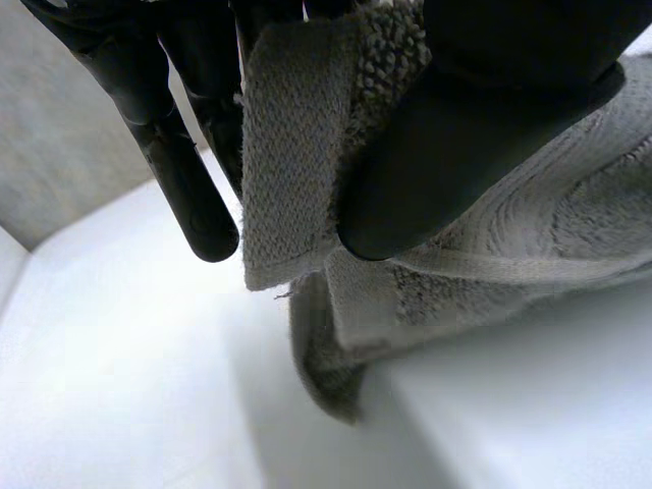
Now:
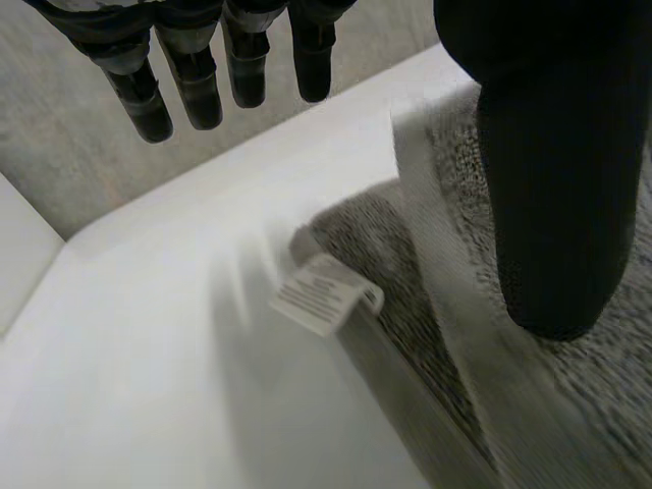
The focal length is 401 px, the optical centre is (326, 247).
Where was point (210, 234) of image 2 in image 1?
[151, 248]
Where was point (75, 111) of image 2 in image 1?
[34, 145]
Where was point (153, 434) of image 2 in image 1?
[113, 382]
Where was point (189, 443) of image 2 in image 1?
[136, 384]
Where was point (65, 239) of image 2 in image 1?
[30, 251]
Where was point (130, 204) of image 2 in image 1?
[86, 219]
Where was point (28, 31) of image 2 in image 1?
out of view
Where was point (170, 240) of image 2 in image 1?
[121, 253]
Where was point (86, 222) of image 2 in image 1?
[47, 235]
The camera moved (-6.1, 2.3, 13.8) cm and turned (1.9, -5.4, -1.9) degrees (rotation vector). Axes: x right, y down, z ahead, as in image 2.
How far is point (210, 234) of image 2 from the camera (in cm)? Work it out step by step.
In image 1: (151, 248)
Lens distortion: small
Corrected for the turn = (151, 248) rotated by (-1.9, 5.4, 1.9) degrees = (194, 256)
Disparity in y = 256 - 234 = 22 px
Pixels from centre = 256 - 247 = 9 px
Depth = (focal length × move down - pixels from centre × move ahead) / disparity = (401 × 2.3 - 9 × 13.8) / 22 = (922.3 - 124.2) / 22 = 798.1 / 22 = 36.3 cm
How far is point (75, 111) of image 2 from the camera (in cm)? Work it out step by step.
In image 1: (34, 145)
Lens distortion: small
Corrected for the turn = (34, 145) rotated by (-1.9, 5.4, 1.9) degrees = (93, 156)
Disparity in y = 156 - 111 = 45 px
Pixels from centre = 156 - 247 = -91 px
Depth = (focal length × move down - pixels from centre × move ahead) / disparity = (401 × 2.3 - (-91) × 13.8) / 45 = (922.3 - (-1255.8)) / 45 = 2178.1 / 45 = 48.4 cm
